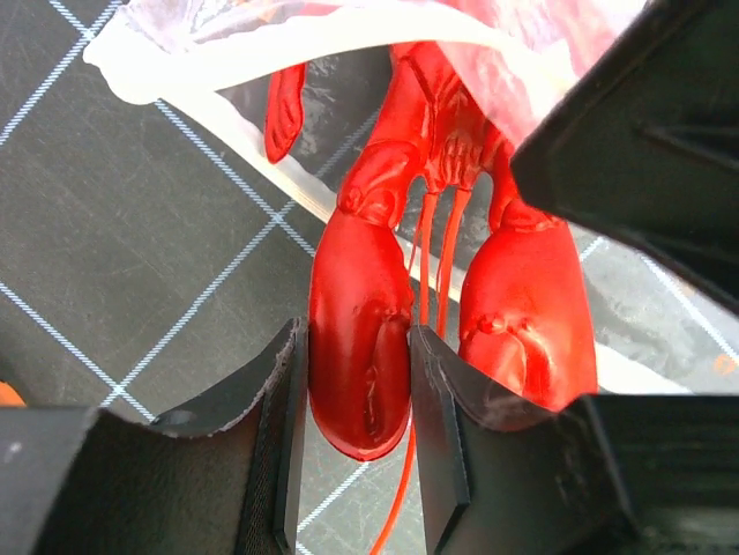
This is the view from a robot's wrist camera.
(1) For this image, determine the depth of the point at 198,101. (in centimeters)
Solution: 19.1 cm.
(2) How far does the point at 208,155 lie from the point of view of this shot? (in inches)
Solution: 7.6 in.
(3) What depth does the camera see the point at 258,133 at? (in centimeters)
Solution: 19.3 cm.
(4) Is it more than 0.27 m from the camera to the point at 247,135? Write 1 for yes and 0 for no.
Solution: 0
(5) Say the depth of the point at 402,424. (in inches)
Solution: 5.4 in.
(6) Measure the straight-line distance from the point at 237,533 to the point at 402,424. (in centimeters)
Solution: 7.5 cm.
